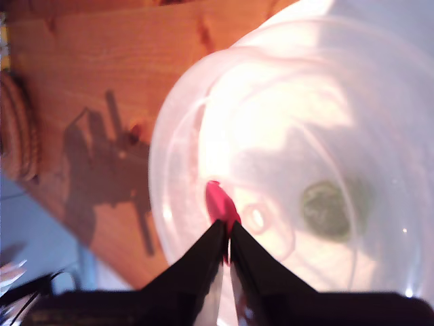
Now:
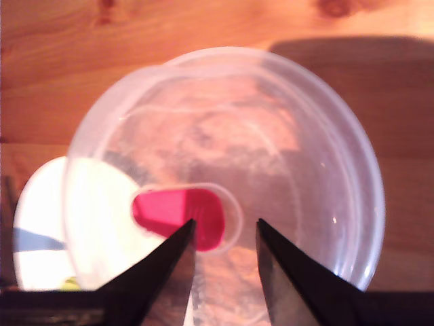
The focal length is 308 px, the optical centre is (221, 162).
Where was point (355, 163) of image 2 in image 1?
out of view
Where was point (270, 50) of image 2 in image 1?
out of view
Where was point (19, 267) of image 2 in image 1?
[200, 165]
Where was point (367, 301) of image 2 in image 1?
on the gripper
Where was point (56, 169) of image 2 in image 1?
[297, 18]
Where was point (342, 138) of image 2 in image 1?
out of view
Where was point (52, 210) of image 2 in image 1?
[265, 91]
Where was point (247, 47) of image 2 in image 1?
out of view
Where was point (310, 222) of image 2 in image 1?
out of view
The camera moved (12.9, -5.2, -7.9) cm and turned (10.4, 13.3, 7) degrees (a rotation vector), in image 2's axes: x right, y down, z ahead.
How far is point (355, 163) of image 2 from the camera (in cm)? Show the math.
In image 1: out of view, so can't triangulate
Depth by eye ≈ 16.4 cm
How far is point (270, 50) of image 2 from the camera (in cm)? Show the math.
In image 1: out of view, so can't triangulate
Depth by eye ≈ 18.1 cm
